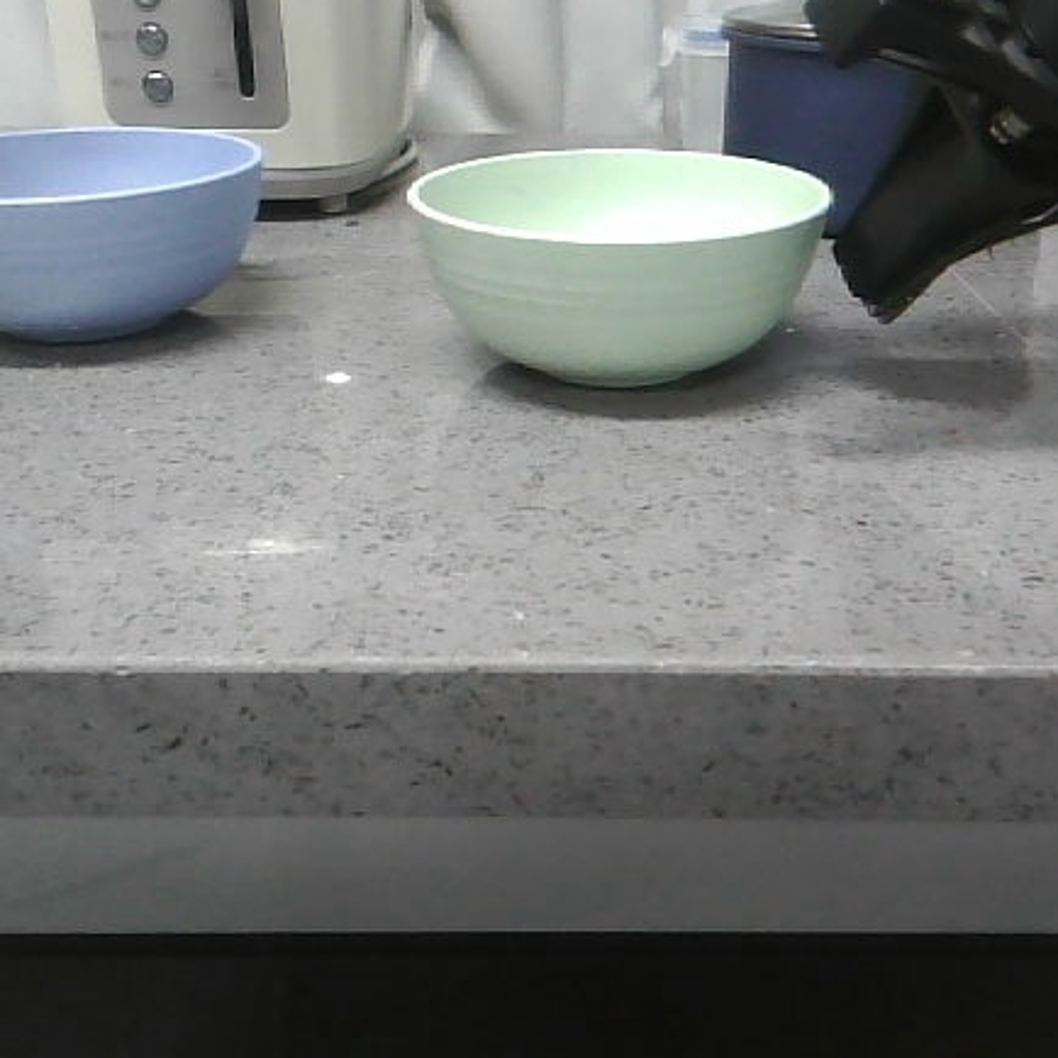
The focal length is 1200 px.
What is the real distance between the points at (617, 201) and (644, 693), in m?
0.250
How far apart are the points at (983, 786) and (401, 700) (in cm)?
12.4
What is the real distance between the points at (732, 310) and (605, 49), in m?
0.511
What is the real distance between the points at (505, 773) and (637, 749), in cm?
2.9
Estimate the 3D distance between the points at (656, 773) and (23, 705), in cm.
13.2
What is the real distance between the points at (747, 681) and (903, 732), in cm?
3.6
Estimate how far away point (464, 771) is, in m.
0.253
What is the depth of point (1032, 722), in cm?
24.8
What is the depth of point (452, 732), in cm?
25.0
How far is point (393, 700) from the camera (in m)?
0.247
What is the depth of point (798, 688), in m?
0.243
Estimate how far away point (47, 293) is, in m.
0.381
